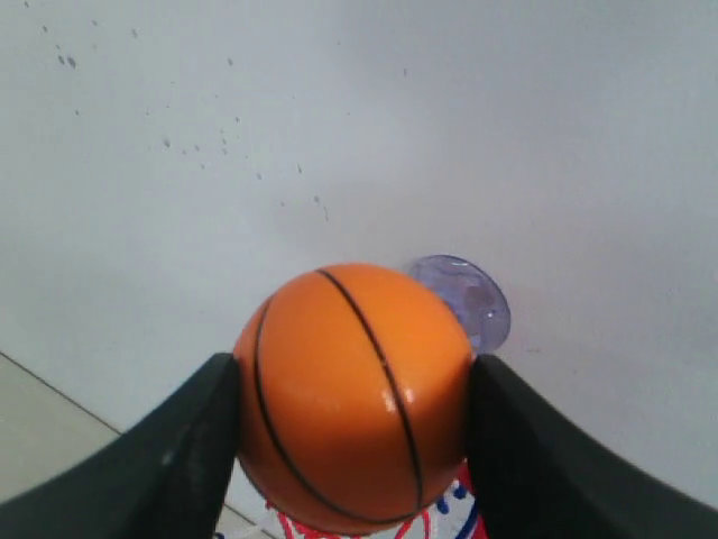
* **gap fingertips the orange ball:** 0.8 in
